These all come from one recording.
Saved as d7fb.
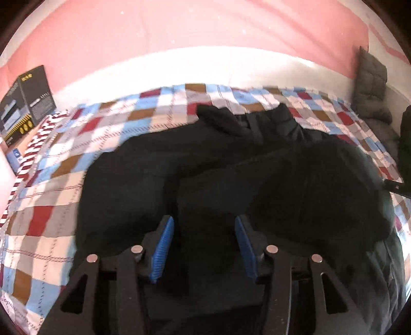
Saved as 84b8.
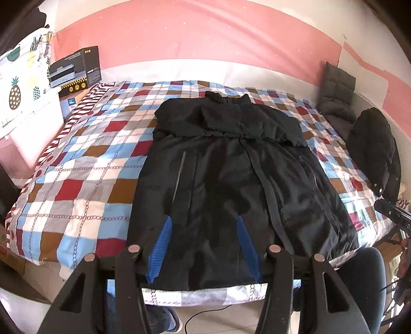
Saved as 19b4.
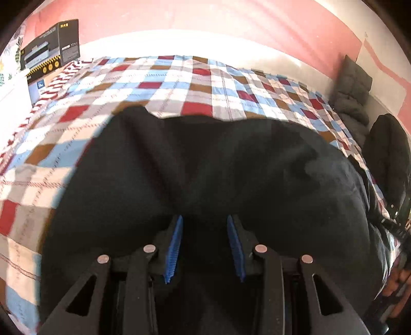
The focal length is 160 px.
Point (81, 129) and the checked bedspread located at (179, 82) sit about 335 mm from each other.
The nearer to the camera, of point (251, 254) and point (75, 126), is point (251, 254).
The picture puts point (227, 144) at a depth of 164 mm.
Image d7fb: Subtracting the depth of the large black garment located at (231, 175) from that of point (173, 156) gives 51 mm.
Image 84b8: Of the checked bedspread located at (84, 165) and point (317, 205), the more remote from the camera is the checked bedspread located at (84, 165).
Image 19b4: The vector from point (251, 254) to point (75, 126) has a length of 382 mm.
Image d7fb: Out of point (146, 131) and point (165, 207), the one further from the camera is point (146, 131).
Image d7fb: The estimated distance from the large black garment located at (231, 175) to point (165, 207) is 71 mm.
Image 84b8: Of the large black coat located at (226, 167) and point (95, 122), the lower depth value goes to the large black coat located at (226, 167).
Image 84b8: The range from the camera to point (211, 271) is 184 mm.
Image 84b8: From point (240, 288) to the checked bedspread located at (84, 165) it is 447 mm.
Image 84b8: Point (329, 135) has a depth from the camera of 667 mm.
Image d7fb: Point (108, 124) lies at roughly 351 mm from the camera.
